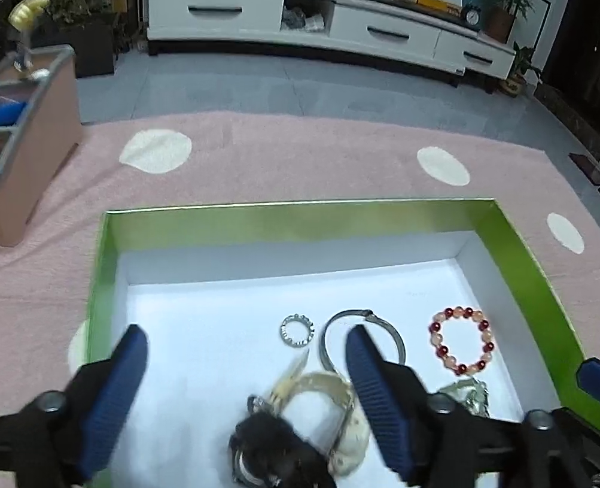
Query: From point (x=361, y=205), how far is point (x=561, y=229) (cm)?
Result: about 35.6 centimetres
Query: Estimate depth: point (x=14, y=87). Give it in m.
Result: about 0.230 metres
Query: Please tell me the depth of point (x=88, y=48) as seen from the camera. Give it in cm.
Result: about 118.2 centimetres
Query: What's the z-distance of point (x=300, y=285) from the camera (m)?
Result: about 0.263 metres
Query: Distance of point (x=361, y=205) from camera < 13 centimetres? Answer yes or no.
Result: no
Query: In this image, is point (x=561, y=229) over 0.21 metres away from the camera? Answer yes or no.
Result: yes
